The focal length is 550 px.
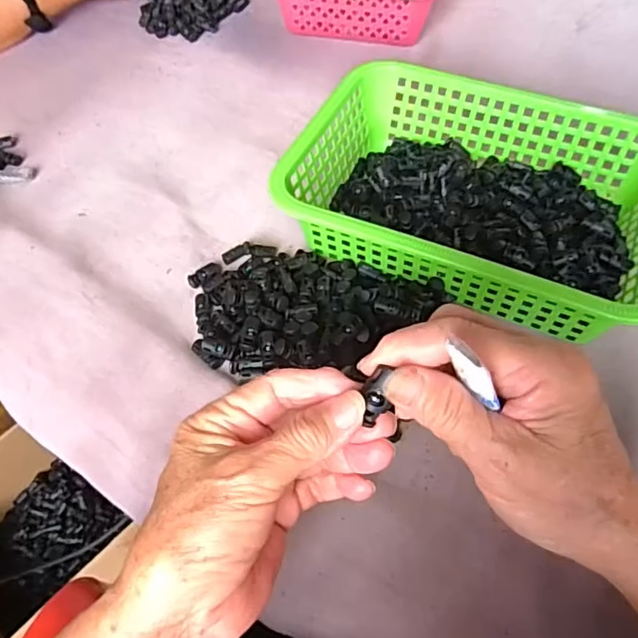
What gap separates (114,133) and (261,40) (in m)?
0.248

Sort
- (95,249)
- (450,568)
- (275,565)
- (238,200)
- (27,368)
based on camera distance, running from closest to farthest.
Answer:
1. (275,565)
2. (450,568)
3. (27,368)
4. (95,249)
5. (238,200)

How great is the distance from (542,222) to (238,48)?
462mm

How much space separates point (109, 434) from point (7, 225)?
22.8 cm

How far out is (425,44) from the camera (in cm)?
69.5

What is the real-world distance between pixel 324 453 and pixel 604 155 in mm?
418

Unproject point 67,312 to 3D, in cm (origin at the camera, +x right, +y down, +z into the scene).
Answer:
(-20.3, -0.5, 43.3)

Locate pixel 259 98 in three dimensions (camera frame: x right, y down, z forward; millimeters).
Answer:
(-69, -254, 638)

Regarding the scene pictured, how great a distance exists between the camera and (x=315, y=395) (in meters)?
0.238

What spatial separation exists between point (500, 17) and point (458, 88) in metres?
0.314

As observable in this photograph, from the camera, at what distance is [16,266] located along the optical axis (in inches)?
17.87

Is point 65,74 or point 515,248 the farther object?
point 65,74

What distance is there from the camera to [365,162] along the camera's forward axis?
0.552m

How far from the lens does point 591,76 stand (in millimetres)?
680

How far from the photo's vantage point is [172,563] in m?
0.194

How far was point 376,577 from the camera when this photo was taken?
0.327 metres

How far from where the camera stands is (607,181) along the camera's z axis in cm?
50.9

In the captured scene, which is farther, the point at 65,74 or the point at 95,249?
the point at 65,74

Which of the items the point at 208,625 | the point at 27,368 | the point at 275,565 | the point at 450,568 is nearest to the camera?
the point at 208,625

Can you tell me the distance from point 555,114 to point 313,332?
0.967ft

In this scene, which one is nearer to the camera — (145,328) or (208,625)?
(208,625)

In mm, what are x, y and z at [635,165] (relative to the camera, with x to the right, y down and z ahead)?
(272, -131, 490)

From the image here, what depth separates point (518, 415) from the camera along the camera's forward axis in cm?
21.1
